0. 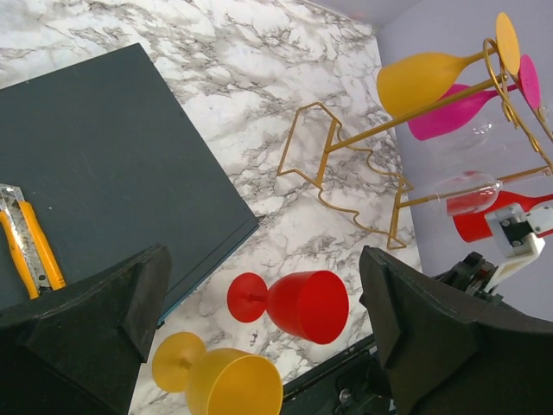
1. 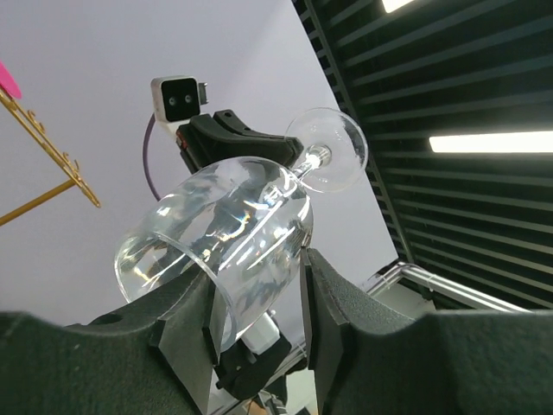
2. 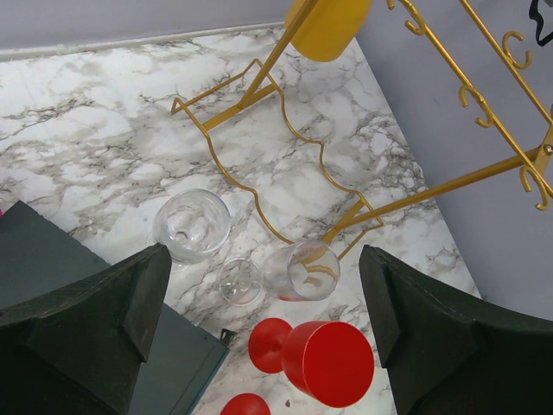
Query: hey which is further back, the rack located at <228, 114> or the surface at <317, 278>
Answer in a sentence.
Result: For the rack located at <228, 114> versus the surface at <317, 278>, the deeper object is the rack located at <228, 114>.
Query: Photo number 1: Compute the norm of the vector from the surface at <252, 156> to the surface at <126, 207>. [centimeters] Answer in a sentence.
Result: The direct distance between the surface at <252, 156> and the surface at <126, 207> works out to 58 cm.
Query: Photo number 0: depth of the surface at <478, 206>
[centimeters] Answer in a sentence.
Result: From the look of it, the surface at <478, 206> is 54 cm from the camera.
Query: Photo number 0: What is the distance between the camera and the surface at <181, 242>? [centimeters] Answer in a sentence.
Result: Along the camera's viewing axis, the surface at <181, 242> is 42 cm out.
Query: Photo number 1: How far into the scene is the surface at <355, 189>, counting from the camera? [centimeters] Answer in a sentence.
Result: Along the camera's viewing axis, the surface at <355, 189> is 98 cm out.
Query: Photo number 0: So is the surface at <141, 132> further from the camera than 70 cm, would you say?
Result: No.
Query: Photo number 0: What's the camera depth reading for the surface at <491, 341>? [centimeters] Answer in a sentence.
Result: The depth at the surface at <491, 341> is 6 cm.
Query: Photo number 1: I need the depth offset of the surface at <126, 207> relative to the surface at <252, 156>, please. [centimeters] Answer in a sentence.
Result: Along the optical axis, the surface at <126, 207> lies beyond the surface at <252, 156> by 48 cm.
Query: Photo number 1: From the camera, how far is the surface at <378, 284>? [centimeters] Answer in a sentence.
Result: The z-distance from the camera to the surface at <378, 284> is 105 cm.
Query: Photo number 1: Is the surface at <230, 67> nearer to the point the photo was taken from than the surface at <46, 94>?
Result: No.
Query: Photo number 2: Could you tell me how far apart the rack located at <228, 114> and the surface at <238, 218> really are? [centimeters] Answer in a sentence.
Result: From the rack located at <228, 114> to the surface at <238, 218> it is 15 cm.
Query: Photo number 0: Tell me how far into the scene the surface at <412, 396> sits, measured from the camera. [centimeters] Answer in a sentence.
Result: The surface at <412, 396> lies at roughly 10 cm from the camera.
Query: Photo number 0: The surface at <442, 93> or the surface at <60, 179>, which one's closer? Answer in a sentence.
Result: In the depth comparison of the surface at <60, 179> and the surface at <442, 93>, the closer one is the surface at <60, 179>.
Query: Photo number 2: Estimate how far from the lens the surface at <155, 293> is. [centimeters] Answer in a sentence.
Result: The surface at <155, 293> has a depth from the camera of 14 cm.
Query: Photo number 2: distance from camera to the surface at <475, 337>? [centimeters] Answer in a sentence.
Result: The surface at <475, 337> sits 7 cm from the camera.
